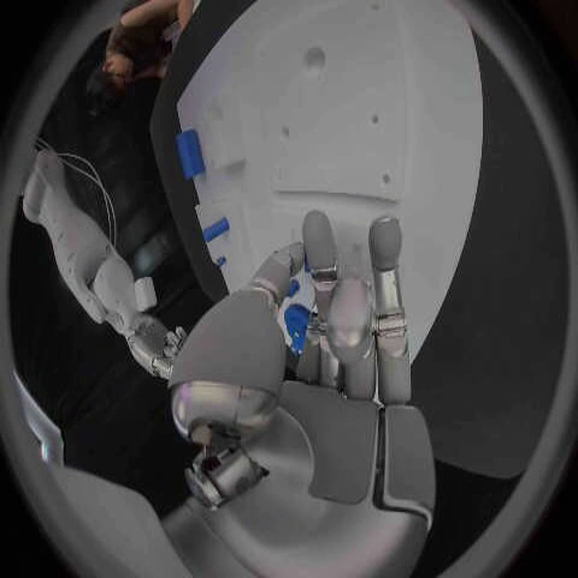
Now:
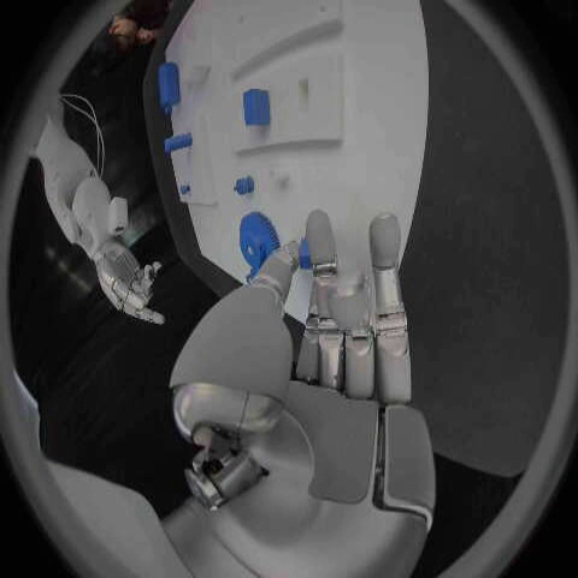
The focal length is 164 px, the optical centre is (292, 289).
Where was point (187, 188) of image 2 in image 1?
[223, 259]
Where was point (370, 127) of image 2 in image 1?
[405, 288]
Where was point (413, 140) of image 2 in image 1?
[434, 303]
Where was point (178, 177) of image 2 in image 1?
[209, 244]
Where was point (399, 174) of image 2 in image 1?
[419, 319]
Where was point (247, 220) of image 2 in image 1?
[294, 313]
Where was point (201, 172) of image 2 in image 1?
[240, 256]
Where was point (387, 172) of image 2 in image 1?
[411, 317]
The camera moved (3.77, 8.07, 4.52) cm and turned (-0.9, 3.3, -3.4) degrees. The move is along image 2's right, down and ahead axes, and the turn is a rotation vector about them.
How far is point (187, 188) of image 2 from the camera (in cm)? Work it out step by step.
In image 1: (223, 259)
Lens distortion: too large to triangulate
Depth by eye ≈ 21.2 cm
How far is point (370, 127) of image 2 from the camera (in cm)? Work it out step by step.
In image 1: (405, 288)
Lens distortion: too large to triangulate
Depth by eye ≈ 7.3 cm
